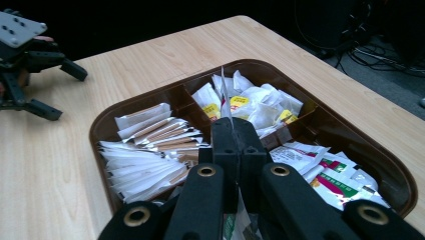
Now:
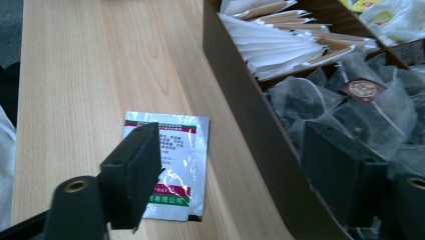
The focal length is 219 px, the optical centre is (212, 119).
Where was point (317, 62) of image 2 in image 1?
[177, 180]
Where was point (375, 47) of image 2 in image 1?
hidden
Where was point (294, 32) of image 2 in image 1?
[163, 154]
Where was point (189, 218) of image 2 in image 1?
out of view
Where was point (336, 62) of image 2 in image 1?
hidden
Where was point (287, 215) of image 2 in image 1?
out of view
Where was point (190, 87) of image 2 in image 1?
[96, 206]
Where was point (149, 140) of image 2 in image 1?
on the gripper
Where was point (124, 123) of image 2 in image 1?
out of view
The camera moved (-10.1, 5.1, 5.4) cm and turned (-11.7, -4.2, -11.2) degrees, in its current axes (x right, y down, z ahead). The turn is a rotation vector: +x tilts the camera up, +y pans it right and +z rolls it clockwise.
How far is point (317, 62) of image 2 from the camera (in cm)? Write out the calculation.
Same point in image 1: (177, 180)
Lens distortion: small
Corrected for the turn = (177, 180) rotated by (11.7, 4.2, 11.2) degrees = (188, 128)
Shift in x = 188 - 317 = -129 px
Pixels from centre = 188 - 212 = -24 px
Depth = (focal length * move right - pixels from centre * move ahead) / shift = (219 * (-10.1) - (-24) * 5.4) / (-129) = (-2211.9 - (-129.6)) / (-129) = -2082.3 / (-129) = 16.1 cm
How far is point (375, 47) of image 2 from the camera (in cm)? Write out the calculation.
Same point in image 1: hidden, so can't triangulate
Estimated depth ~ 17.0 cm
